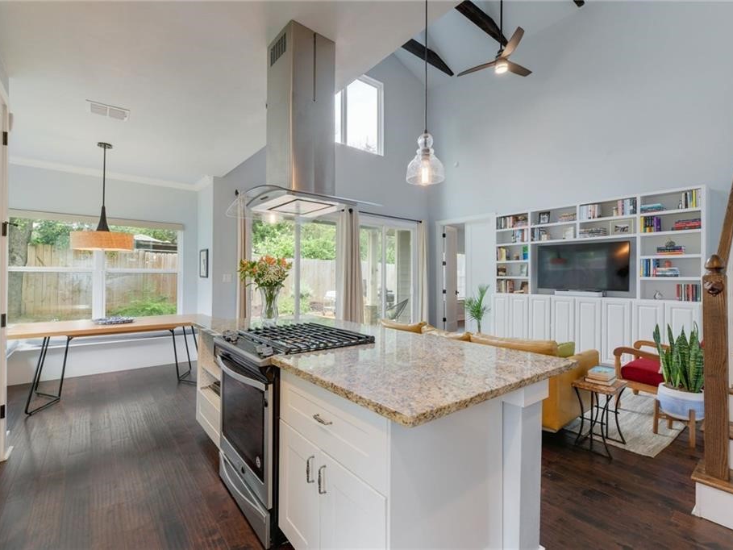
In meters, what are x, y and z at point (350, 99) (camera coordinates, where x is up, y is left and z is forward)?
(3.12, 0.28, 6.41)

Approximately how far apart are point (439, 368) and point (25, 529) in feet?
7.37

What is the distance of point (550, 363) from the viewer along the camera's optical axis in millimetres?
1598

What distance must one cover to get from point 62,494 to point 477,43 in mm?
7732

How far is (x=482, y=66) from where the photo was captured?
13.6ft

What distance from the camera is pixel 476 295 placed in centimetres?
685

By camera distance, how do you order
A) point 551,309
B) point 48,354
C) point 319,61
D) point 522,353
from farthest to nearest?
point 551,309 → point 48,354 → point 319,61 → point 522,353

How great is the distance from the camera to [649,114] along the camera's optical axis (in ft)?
15.4

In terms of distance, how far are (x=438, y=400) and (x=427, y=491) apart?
1.16 ft

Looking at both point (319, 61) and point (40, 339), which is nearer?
point (319, 61)

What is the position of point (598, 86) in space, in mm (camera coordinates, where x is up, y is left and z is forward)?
(2687, -3317, 5105)

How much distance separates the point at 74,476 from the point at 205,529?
1146 millimetres

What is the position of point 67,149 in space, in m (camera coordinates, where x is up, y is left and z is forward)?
(1.37, 3.27, 3.96)

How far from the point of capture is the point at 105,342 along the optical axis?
15.3ft

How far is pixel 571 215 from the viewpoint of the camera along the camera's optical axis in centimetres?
531

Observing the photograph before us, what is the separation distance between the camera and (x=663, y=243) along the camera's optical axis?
4.57 meters

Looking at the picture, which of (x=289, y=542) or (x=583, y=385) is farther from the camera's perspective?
(x=583, y=385)

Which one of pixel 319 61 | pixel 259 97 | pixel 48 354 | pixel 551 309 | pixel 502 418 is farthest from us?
pixel 551 309

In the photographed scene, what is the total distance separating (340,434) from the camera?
4.29 ft

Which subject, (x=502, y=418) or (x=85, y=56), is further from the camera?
(x=85, y=56)

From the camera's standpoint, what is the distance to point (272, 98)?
237 cm

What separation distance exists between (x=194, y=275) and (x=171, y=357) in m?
1.25

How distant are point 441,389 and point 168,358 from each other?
16.5 ft
